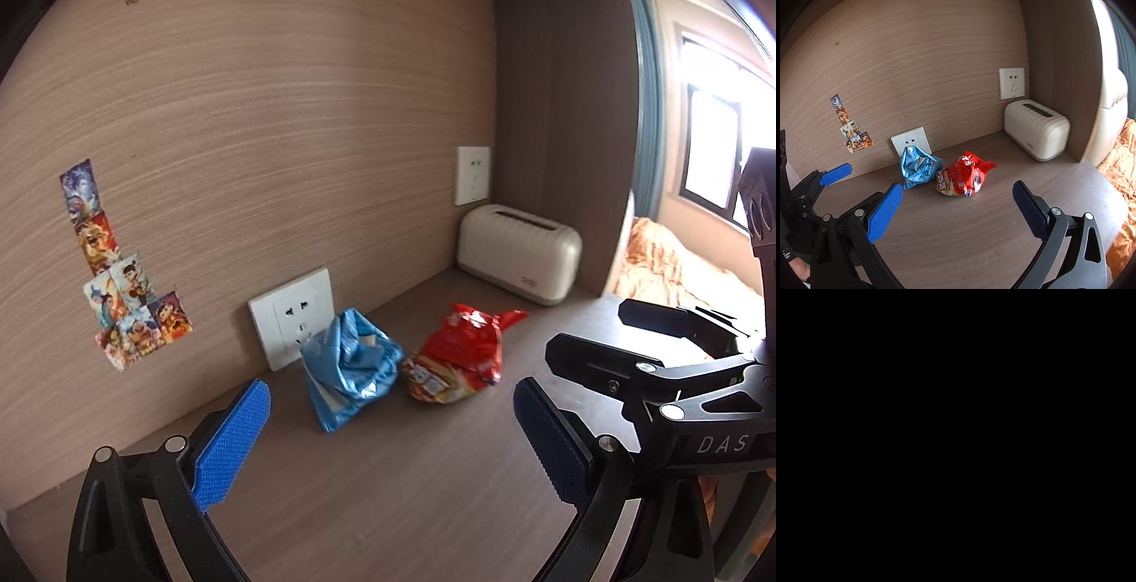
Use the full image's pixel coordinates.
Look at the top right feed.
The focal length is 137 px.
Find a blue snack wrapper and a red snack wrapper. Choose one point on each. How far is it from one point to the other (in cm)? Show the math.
Blue snack wrapper: at (919, 166), depth ≈ 25.2 cm
Red snack wrapper: at (963, 175), depth ≈ 22.4 cm
Difference in the image plane ≈ 8.2 cm
Depth difference = 25.2 - 22.4 = 2.8 cm
Distance = √(difference in the image plane² + depth difference²) = √(8.2² + 2.8²) = 8.7 cm
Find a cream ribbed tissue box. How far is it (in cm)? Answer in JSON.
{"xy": [1036, 133], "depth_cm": 25.0}
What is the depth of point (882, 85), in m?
0.24
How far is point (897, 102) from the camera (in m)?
0.27
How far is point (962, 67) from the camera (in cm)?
27.0
